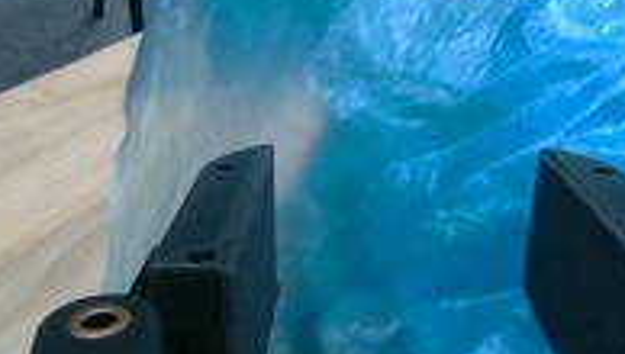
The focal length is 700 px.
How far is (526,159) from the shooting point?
5.03 inches

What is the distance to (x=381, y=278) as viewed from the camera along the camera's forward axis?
0.404 feet

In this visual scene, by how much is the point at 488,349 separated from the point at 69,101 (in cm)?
37.3

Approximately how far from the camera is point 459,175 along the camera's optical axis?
0.414 ft

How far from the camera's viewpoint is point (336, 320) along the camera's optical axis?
0.12m

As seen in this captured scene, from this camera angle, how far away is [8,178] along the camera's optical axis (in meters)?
0.39

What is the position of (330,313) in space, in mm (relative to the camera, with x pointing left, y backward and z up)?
(-3, -124, -24)

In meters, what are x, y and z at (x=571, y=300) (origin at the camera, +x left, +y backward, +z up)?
(-0.034, -0.089, -0.016)

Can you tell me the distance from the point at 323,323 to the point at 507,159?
0.147 feet

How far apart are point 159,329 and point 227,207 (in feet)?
0.07

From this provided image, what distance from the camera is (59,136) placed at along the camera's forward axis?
0.41 meters

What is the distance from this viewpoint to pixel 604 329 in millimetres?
80

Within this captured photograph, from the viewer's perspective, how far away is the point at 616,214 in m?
0.08

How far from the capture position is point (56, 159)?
402mm

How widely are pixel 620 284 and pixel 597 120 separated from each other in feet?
0.21

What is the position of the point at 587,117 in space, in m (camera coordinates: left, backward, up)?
(-0.053, -0.131, 0.011)
